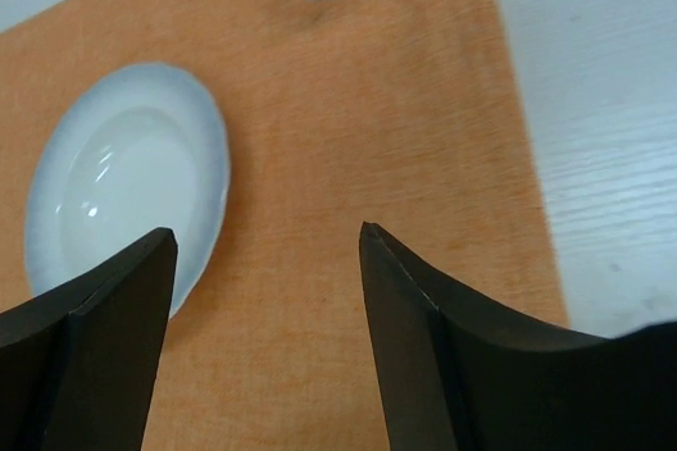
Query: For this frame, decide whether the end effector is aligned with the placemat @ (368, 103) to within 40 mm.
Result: nope
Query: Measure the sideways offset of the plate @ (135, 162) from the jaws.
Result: 98 mm to the left
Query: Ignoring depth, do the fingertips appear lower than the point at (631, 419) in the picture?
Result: nope
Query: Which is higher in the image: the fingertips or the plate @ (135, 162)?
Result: the plate @ (135, 162)
